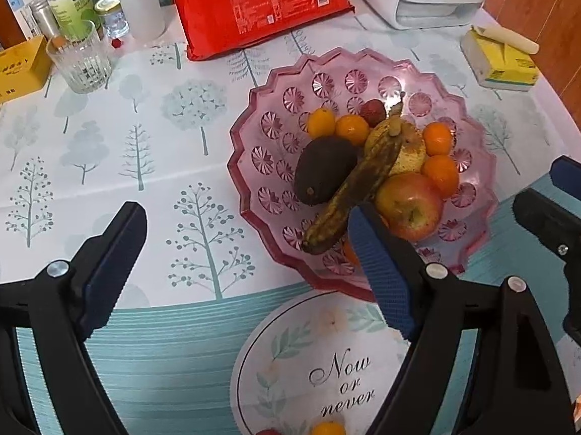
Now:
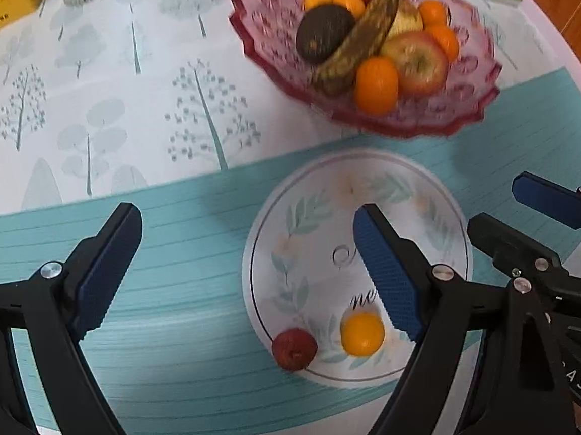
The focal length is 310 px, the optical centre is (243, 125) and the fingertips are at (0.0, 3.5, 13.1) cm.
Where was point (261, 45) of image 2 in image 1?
[258, 193]
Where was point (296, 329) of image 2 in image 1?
[272, 429]
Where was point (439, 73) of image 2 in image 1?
[431, 220]
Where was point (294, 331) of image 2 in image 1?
[271, 431]
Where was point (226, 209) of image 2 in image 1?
[219, 334]
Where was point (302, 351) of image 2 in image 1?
out of view
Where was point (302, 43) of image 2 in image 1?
[300, 187]
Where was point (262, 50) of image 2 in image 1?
[258, 201]
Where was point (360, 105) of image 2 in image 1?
[347, 256]
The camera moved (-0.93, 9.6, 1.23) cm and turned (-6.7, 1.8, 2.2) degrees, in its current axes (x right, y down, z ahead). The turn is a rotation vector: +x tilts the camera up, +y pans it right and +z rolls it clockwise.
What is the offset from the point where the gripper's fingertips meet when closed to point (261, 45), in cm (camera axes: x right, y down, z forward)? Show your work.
Same point in image 1: (258, 193)
Lens distortion: small
Without the rotation = (258, 193) rotated by (6.7, -1.8, -2.2) degrees = (250, 155)
Parallax in y = 155 - 45 = 110 px
Pixels from centre = 155 - 125 = 30 px
Depth = (focal length * move down - pixels from centre * move ahead) / parallax = (310 * 9.6 - 30 * 1.23) / 110 = (2976 - 36.9) / 110 = 2939.1 / 110 = 26.7 cm
Right of the camera ~ 1.6 cm
Down from the camera ~ -7.2 cm
From the fingertips = (right, down, depth) - fingertips = (1.6, -7.2, 26.7) - (0.0, 3.5, 13.1) = (1.6, -10.7, 13.6) cm
Between the fingers? no
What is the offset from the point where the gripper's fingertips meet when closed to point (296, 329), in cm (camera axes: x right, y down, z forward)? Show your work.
Same point in image 1: (272, 429)
Lens distortion: too large to triangulate
Depth ~ 18.2 cm
Right of the camera ~ 3.7 cm
Down from the camera ~ 14.4 cm
From the fingertips = (right, down, depth) - fingertips = (3.7, 14.4, 18.2) - (0.0, 3.5, 13.1) = (3.7, 10.9, 5.1) cm
Between the fingers? no
